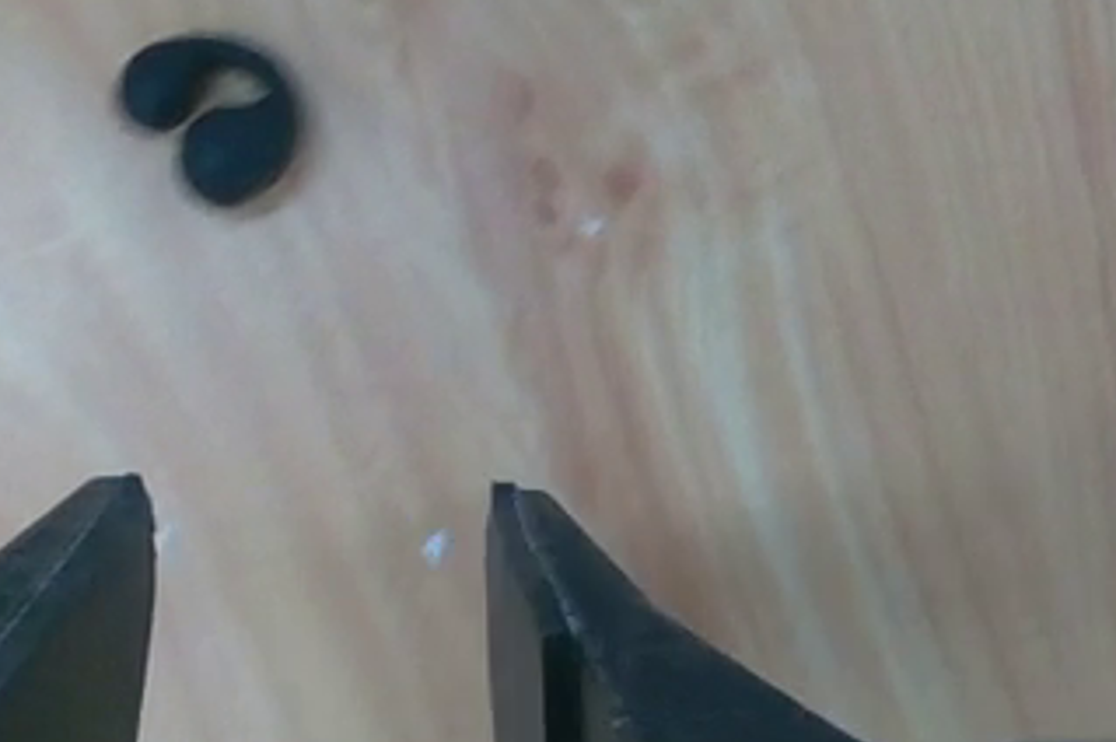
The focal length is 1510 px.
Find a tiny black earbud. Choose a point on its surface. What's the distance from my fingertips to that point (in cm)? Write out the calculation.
Where the fingertips would meet: at (309, 520), depth ≈ 14.9 cm
Tiny black earbud: at (246, 138), depth ≈ 21.4 cm
Ahead = object depth - fingertip depth = 21.4 - 14.9 = 6.5 cm
Right of the fingertips ≈ -1.2 cm
Down from the fingertips ≈ -4.6 cm
Distance = sqrt(ahead^2 + right^2 + down^2) = sqrt(6.5^2 + (-1.2)^2 + (-4.6)^2) = 8.1 cm
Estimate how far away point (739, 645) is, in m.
0.213
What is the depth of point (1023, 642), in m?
0.209
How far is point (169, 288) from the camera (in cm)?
22.2
